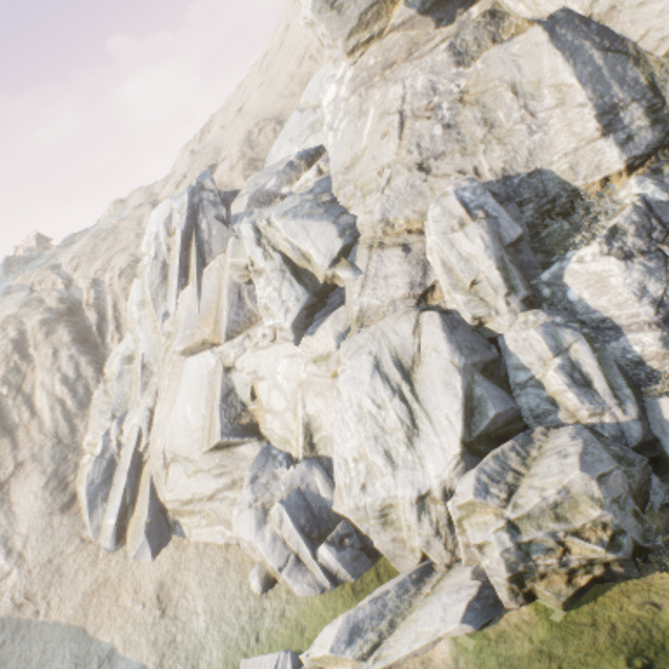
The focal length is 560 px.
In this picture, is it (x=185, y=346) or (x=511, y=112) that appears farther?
(x=185, y=346)

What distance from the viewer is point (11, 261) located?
65607 millimetres

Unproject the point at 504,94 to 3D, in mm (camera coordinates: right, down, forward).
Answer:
(5015, -7238, 17033)

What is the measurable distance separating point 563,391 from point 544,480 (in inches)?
110

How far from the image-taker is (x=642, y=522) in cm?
1176

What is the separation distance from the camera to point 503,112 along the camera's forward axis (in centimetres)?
1705

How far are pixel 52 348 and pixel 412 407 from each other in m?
26.9

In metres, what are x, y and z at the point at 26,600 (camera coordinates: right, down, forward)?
(-12.26, 10.51, 21.32)

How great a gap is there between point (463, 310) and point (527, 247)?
240 centimetres

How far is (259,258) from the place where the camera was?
67.6ft

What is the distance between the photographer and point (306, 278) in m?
19.8

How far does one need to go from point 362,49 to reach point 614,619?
2035cm

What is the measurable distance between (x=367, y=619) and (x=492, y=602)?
10.1 ft

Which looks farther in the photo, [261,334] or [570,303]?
[261,334]

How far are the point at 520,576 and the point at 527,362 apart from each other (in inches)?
200

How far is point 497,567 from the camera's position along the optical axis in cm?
1197

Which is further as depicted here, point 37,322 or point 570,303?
point 37,322

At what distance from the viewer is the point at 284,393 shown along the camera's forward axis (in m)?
19.7

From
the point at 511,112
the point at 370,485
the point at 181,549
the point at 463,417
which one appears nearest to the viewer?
the point at 463,417

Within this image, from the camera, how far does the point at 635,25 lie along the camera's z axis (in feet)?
50.6

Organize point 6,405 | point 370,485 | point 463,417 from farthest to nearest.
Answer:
point 6,405, point 370,485, point 463,417

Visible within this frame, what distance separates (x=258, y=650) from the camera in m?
15.6

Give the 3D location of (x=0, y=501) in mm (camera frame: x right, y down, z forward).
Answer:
(-16407, 8148, 26002)
